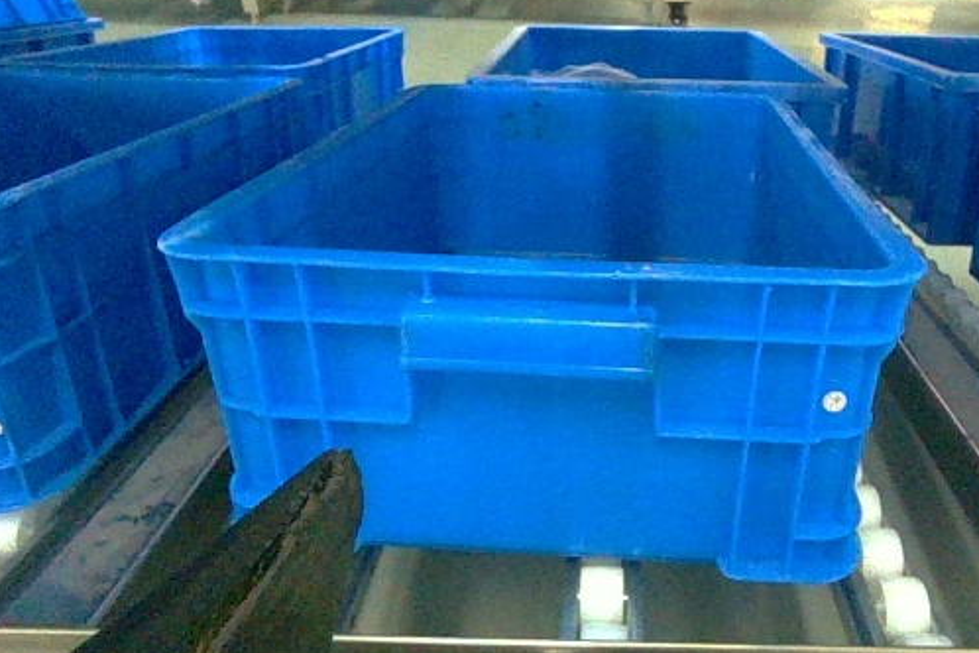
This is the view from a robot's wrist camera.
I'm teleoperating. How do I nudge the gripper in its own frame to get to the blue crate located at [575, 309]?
left by 0.9 inches, down by 3.6 inches, forward by 7.5 inches

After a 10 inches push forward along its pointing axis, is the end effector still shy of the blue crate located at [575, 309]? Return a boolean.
false

